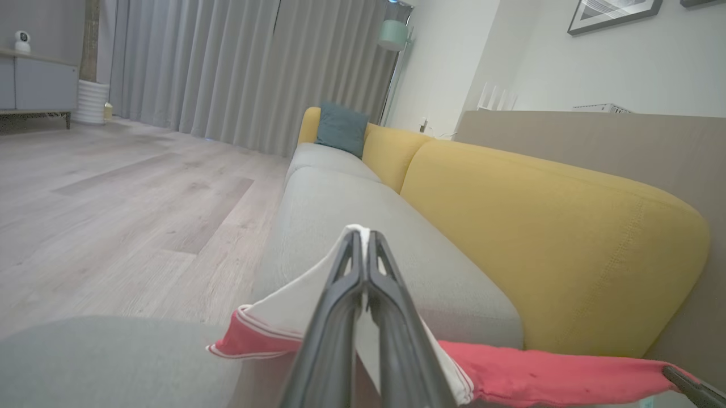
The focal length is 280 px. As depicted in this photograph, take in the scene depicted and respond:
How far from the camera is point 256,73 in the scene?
3.113m

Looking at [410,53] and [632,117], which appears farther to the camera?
[410,53]

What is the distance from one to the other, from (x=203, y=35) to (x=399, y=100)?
2217 mm

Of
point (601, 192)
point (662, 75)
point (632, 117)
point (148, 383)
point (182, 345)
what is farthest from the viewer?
point (662, 75)

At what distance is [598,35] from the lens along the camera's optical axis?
1217mm

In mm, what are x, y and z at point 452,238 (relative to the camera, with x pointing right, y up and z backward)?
(322, -82, -994)

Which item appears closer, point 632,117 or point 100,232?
point 632,117

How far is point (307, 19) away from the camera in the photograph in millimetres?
3029

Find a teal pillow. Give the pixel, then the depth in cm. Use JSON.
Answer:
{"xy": [341, 129], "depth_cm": 255.1}

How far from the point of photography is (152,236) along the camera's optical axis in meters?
1.076

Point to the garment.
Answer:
(538, 374)

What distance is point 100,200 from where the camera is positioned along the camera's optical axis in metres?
1.208

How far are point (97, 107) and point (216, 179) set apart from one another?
5.173 feet

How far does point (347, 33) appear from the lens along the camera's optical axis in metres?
3.147

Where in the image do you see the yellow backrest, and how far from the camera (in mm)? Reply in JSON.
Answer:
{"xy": [538, 238], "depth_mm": 665}

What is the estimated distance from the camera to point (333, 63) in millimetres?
3228

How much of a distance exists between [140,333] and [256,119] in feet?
11.210

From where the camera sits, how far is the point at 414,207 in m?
1.344

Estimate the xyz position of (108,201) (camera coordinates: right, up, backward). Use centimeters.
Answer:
(-115.9, 6.7, -122.2)

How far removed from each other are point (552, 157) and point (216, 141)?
3309 mm
